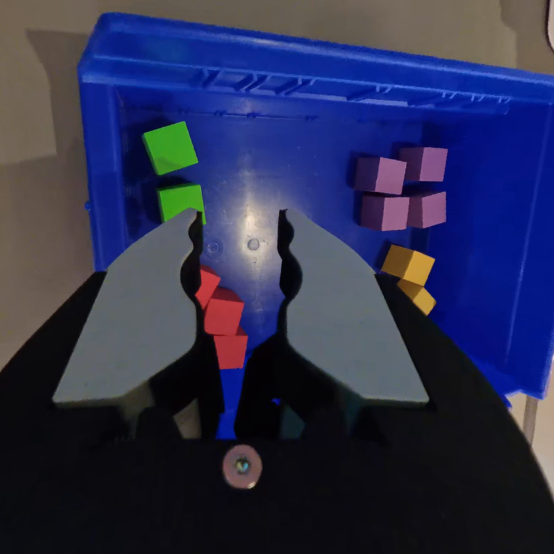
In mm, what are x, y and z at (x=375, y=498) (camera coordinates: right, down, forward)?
(13, 30, 53)

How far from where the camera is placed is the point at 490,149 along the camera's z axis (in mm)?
264

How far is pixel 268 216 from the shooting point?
248 mm

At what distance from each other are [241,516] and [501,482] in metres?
0.041

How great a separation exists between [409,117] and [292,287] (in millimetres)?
220

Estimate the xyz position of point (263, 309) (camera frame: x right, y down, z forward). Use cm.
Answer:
(-1.3, 2.3, 27.1)

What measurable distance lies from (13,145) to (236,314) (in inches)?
6.70

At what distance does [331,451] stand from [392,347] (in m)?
0.030

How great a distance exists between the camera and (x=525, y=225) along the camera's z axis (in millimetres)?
257

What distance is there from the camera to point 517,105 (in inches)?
9.09

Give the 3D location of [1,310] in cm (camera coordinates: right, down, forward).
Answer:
(-17.0, 1.9, 19.2)

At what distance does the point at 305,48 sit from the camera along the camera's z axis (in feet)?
0.404

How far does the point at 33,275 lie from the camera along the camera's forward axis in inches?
7.63

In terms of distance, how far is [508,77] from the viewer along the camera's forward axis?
0.572 ft

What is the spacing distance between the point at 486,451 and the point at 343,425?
0.023 metres

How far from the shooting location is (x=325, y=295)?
90 millimetres

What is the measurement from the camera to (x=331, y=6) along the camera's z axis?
0.723ft
